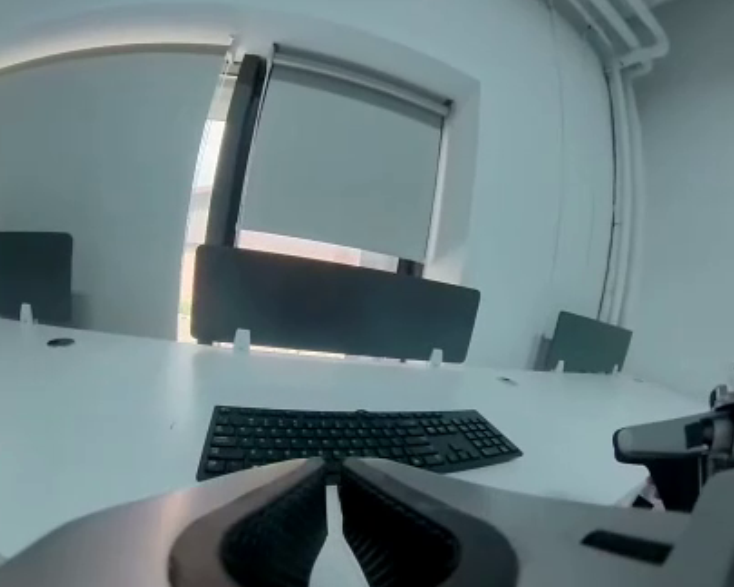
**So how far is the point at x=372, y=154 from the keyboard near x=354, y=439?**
Approx. 912 mm.

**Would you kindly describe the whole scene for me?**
A black keyboard lies on a white desk, with the jaws of a gripper reaching in from the bottom of the view. Dark divider panels stand along the desk, and behind them is a window with its blind mostly lowered. The walls are pale, and white pipes run down the wall on the right.

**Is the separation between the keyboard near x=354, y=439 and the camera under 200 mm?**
No.

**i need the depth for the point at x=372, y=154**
Approx. 927 mm.

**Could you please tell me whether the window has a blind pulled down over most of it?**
Yes, a blind covers most of the window.

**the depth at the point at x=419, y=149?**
Approx. 987 mm.

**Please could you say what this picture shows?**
The picture shows a gripper in front of a black keyboard on a white office desk, with dark divider panels and a window behind it.

